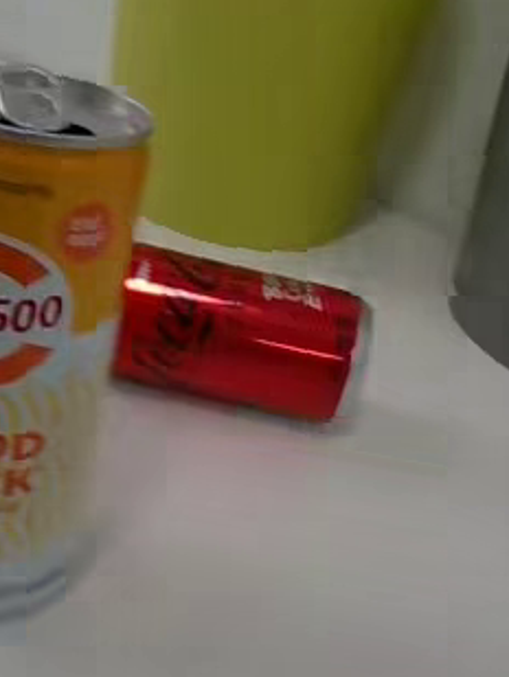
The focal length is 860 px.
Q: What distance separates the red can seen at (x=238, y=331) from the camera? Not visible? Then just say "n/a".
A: 0.314 metres
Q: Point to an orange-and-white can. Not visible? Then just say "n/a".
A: (x=14, y=342)
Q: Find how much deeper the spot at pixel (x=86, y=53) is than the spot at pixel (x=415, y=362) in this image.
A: 0.295 metres
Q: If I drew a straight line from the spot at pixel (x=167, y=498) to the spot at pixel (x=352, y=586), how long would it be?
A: 0.066 metres
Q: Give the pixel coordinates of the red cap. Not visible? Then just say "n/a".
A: n/a
